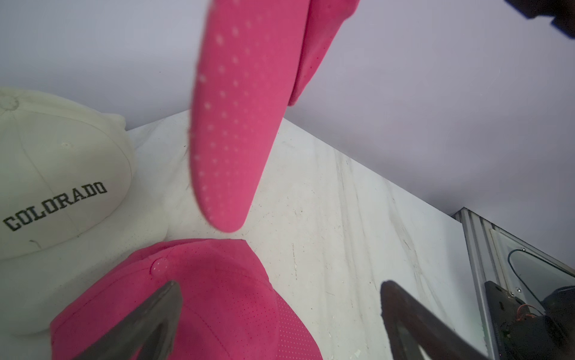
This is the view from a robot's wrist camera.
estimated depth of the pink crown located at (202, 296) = 8 inches
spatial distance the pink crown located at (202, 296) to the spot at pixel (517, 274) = 25 inches
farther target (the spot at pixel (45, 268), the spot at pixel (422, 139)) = the spot at pixel (422, 139)
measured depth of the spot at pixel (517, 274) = 18 inches
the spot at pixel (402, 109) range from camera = 21 inches
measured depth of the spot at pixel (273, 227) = 14 inches
